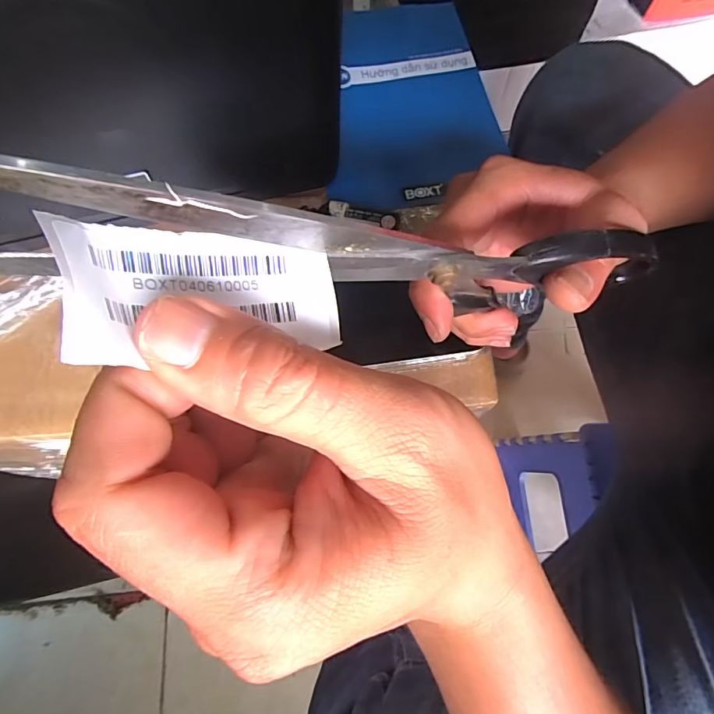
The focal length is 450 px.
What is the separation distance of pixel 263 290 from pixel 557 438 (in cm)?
60.2

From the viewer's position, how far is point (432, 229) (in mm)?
188

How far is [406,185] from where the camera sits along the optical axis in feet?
1.08

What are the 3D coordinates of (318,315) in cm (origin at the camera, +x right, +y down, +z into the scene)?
(-1.0, -1.1, 11.7)

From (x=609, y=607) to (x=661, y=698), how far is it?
5.9cm

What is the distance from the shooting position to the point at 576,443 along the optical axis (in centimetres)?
58.3

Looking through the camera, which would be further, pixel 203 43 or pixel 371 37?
pixel 371 37

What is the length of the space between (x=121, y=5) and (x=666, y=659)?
1.561 feet

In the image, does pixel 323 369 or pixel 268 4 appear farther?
pixel 268 4

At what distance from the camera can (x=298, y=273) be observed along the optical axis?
11.7 cm

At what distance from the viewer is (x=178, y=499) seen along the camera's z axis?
8.5 cm

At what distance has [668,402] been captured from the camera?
16.38 inches

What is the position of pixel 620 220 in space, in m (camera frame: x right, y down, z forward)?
(0.108, -0.056, 0.183)

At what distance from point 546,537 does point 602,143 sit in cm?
63.5

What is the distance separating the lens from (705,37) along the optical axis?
2.134 ft

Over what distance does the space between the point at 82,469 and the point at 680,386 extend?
18.79 inches

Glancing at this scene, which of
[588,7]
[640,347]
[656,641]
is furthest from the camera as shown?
[588,7]

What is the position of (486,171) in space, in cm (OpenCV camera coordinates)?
(5.7, -8.2, 19.9)

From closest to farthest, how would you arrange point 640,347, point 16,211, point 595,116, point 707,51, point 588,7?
1. point 16,211
2. point 595,116
3. point 640,347
4. point 588,7
5. point 707,51

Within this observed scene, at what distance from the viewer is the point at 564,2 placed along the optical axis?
0.49m

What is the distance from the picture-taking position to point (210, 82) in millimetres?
231

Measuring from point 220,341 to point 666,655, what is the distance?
374 millimetres

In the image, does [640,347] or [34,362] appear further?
[640,347]
